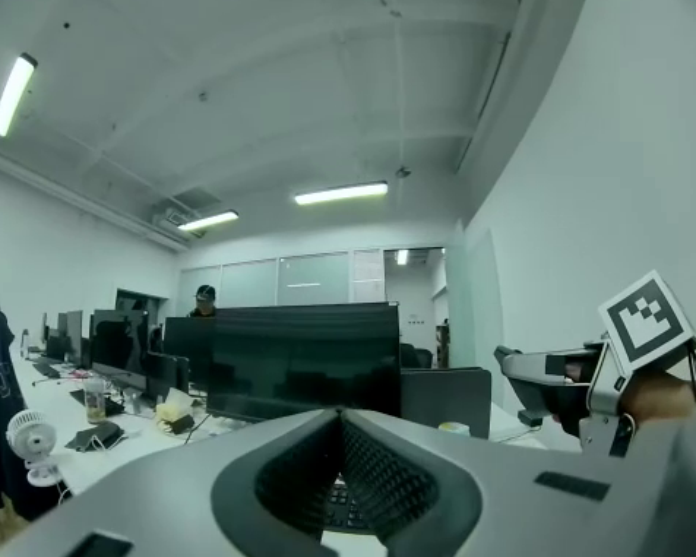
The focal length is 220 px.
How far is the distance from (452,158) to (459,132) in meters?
0.939

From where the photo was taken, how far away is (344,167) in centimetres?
397.3

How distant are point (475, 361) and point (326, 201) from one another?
389.4cm

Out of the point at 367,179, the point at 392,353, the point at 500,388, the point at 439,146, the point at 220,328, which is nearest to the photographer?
the point at 392,353

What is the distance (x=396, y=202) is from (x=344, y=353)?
3833 mm

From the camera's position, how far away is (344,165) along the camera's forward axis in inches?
155.00

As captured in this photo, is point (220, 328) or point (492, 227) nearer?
point (220, 328)

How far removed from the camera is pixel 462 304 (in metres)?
3.066

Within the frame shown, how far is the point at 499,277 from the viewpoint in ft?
7.805

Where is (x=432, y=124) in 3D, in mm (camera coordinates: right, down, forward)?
(1273, -2362, 2972)

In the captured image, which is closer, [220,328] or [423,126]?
[220,328]

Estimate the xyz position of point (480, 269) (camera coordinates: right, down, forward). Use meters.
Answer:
(1.873, -0.156, 2.898)

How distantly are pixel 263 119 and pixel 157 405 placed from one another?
143.16 inches

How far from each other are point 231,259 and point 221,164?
1975 millimetres

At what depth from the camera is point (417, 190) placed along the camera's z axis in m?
4.132

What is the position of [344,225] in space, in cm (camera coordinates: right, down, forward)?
(-6.7, -100.9, 420.1)

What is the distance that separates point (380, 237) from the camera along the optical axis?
4.020 metres

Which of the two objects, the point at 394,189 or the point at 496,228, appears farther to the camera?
the point at 394,189

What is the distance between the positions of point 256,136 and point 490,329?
14.582ft

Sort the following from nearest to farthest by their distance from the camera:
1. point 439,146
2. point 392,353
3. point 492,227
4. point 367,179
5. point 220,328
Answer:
point 392,353, point 220,328, point 492,227, point 439,146, point 367,179

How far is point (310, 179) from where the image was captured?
4239mm

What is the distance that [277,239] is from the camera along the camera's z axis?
4391 mm

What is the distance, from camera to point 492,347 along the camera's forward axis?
245.7 cm
